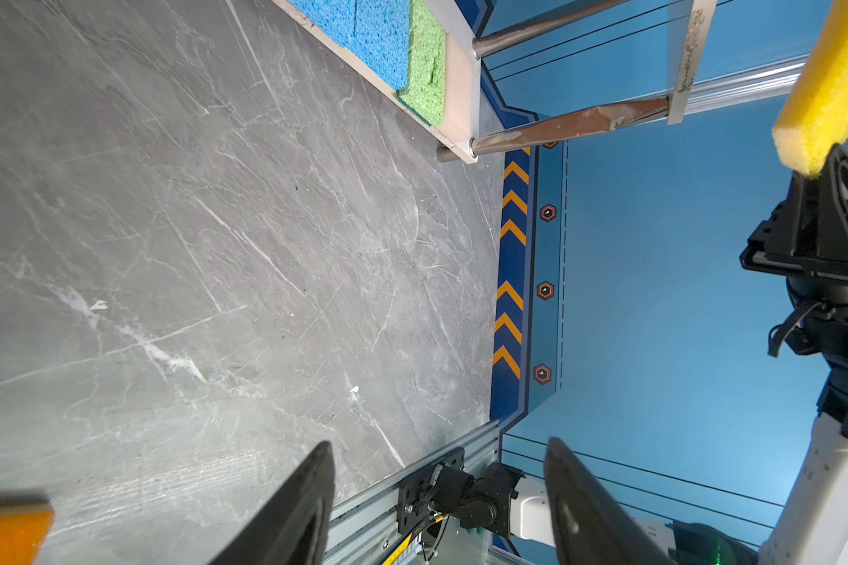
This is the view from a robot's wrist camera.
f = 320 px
need to line the fingers up with the green sponge @ (422, 95), which way, left or right?
left
If the end effector travels 500 mm straight along where it's pointed, does it stop short of the green sponge @ (422, 95)?
no
Can you tell how far the yellow smooth sponge @ (811, 104) is from the camera? [mm]
214 mm
As the gripper's camera sees it, which way, up or down, to aim at the yellow smooth sponge @ (811, 104)?
up
For alignment with the yellow smooth sponge @ (811, 104), what lateral step should the arm take? [mm]
254 mm right
